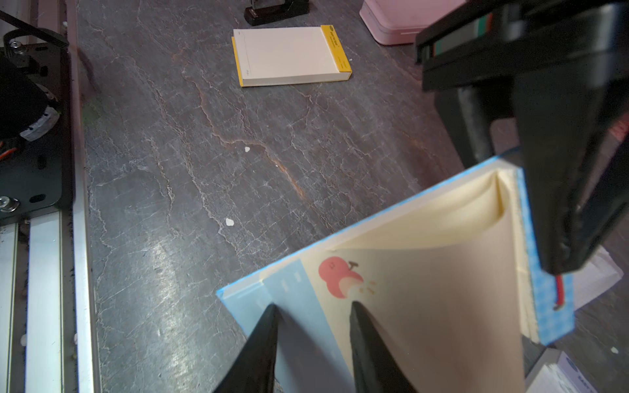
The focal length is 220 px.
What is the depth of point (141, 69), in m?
0.27
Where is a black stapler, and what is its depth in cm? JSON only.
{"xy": [260, 19], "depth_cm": 33.1}
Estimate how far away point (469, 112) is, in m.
0.09
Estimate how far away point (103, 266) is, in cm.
18.5
